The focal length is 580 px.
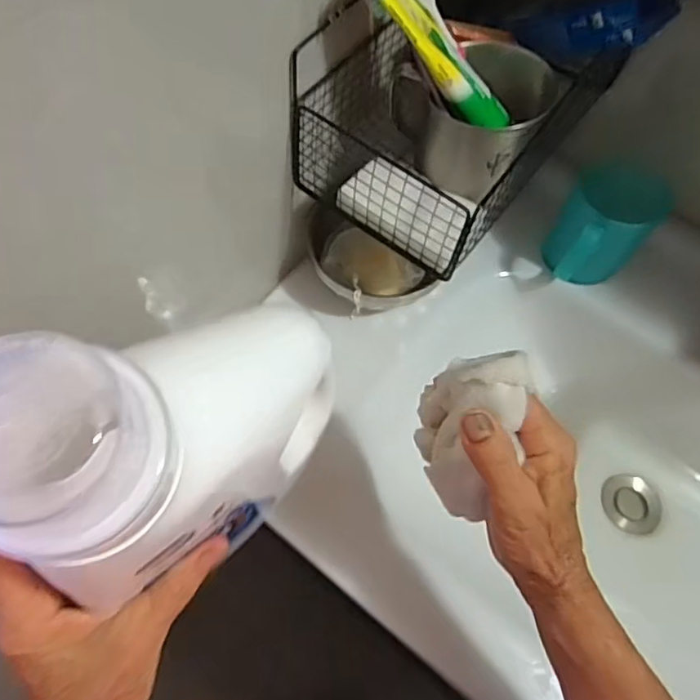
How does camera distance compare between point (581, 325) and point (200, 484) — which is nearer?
point (200, 484)

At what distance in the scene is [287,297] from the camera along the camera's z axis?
556 millimetres

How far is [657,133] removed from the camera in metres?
0.616

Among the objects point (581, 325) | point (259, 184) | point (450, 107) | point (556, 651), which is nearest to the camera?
point (556, 651)

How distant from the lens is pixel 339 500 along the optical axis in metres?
0.479

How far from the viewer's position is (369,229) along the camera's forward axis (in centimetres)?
45.9

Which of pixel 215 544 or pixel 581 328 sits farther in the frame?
pixel 581 328

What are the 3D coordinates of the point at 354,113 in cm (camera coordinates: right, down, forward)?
(0.4, -20.0, 48.4)

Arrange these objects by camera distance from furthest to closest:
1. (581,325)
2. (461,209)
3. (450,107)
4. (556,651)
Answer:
(581,325), (450,107), (461,209), (556,651)

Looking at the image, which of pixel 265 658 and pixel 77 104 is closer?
pixel 77 104

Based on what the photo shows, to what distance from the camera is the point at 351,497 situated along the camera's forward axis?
1.579 feet

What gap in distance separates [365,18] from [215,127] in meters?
0.157

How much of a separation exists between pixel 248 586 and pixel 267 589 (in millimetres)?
36

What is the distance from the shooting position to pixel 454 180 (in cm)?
46.4

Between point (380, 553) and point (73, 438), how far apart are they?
37.3 cm

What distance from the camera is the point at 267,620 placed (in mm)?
1096

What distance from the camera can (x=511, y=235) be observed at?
59.0 centimetres

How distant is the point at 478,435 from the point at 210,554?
0.139 meters

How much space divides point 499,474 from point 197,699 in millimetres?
998

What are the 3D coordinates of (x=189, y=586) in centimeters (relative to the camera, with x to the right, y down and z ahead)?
(-7.2, 10.6, 25.9)

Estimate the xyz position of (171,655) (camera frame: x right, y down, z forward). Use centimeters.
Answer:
(-32.3, 54.8, 104.0)

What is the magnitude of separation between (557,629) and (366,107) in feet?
1.348

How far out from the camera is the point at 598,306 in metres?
0.609
